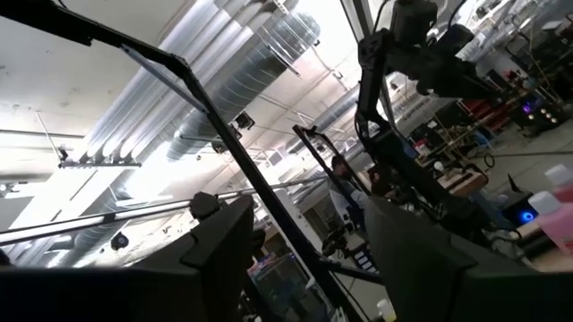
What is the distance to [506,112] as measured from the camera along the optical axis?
451.9cm

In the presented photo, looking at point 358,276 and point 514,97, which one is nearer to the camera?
point 358,276

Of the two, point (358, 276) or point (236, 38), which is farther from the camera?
point (236, 38)

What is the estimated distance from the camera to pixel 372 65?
63.1 centimetres

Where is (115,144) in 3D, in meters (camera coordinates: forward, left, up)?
(2.478, 1.457, 0.127)

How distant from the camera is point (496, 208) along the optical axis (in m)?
2.033

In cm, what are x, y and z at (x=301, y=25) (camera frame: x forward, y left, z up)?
(271.4, -15.0, 125.3)

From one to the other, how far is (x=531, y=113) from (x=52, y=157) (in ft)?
20.562

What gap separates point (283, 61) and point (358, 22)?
814mm

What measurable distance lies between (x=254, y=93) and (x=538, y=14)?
4691mm

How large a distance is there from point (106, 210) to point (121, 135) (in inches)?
51.30

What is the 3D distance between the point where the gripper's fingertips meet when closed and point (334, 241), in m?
2.170

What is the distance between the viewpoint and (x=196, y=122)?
3049 millimetres

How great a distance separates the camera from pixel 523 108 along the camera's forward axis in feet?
14.629

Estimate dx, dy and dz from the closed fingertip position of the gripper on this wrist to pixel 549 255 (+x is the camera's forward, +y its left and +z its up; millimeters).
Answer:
(467, -517, -174)

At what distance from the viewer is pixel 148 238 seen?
4.563 metres

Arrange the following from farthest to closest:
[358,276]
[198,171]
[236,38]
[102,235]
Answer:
[198,171], [102,235], [236,38], [358,276]

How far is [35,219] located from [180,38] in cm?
215.8

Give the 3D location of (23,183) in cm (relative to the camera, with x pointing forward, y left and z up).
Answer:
(266.7, 241.7, -22.8)

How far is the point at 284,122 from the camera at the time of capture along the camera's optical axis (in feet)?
16.276

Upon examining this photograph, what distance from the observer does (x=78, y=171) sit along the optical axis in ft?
8.195

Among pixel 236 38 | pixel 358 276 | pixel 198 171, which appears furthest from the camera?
pixel 198 171

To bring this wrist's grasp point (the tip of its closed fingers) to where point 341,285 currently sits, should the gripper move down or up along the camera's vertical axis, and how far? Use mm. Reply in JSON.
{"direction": "down", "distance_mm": 335}

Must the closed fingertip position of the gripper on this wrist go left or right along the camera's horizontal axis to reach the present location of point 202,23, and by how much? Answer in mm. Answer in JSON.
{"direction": "left", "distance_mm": 604}

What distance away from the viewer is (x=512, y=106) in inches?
177.74

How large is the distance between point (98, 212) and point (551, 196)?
3.772 m

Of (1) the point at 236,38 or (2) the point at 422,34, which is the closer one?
(2) the point at 422,34
